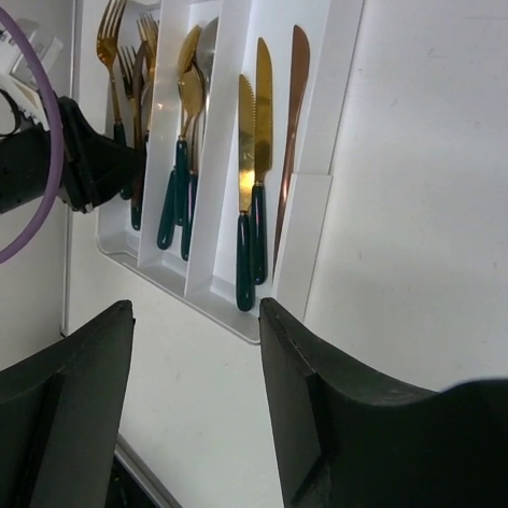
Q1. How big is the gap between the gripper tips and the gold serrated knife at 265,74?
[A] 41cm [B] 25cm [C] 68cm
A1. B

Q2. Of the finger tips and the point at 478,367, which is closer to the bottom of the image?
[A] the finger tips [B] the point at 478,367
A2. B

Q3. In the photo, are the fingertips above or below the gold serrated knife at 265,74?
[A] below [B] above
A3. A

